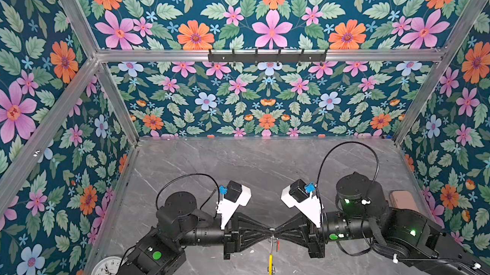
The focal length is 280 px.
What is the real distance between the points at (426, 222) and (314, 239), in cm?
18.6
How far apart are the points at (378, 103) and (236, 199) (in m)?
0.874
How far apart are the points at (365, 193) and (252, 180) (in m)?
0.677
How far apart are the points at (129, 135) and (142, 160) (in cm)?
15.0
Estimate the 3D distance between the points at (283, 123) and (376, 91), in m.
0.389
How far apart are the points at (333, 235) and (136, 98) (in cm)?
93.3
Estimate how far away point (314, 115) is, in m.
1.183
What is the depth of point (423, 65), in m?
0.998
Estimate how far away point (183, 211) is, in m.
0.493
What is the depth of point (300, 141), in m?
1.231
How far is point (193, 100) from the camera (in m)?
1.120
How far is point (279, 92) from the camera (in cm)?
109.8
